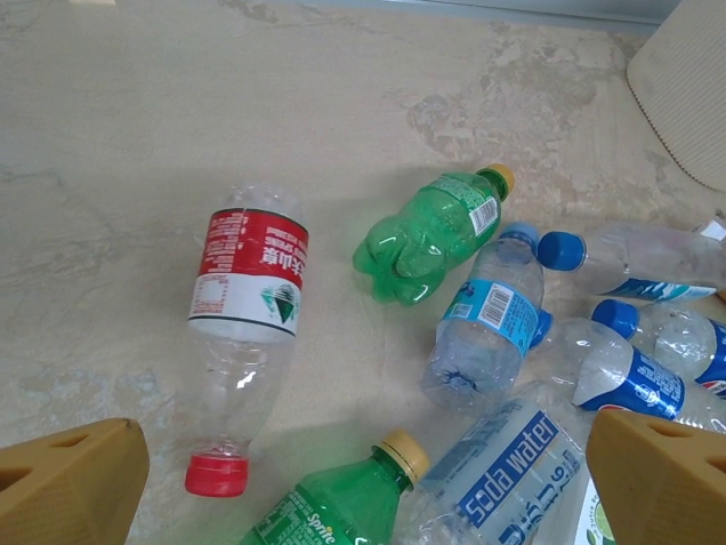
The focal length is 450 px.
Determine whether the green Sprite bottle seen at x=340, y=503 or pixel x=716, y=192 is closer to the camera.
the green Sprite bottle seen at x=340, y=503
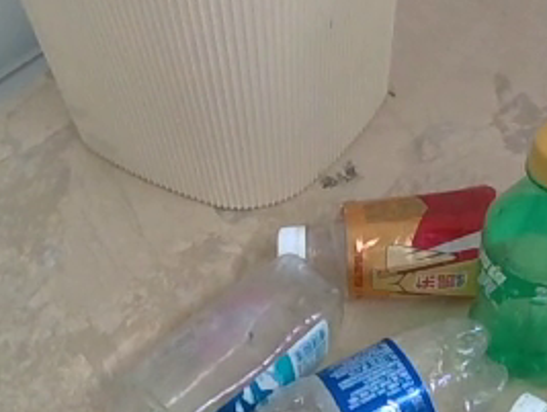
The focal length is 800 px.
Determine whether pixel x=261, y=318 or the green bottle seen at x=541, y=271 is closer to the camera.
the green bottle seen at x=541, y=271
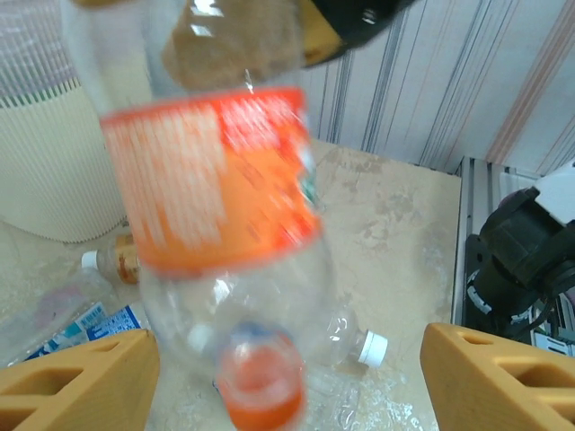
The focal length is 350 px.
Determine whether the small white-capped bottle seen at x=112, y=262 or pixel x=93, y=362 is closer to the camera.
pixel x=93, y=362
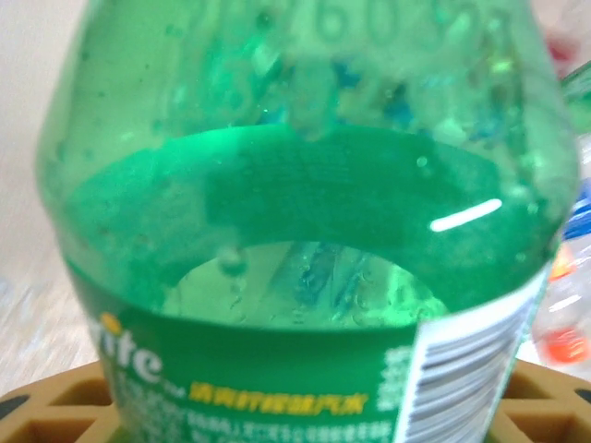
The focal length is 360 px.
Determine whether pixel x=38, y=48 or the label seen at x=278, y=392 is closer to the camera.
the label seen at x=278, y=392
